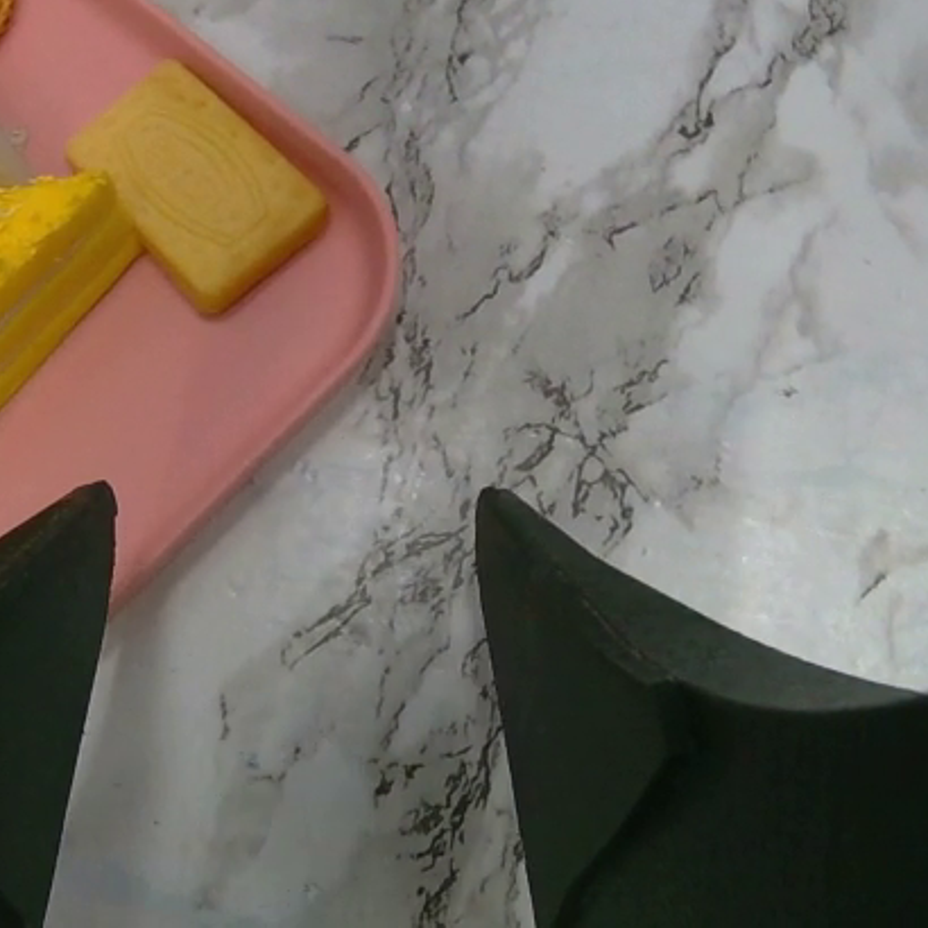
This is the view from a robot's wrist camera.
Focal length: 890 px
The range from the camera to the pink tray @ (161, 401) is 189 mm.
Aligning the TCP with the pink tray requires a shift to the left.
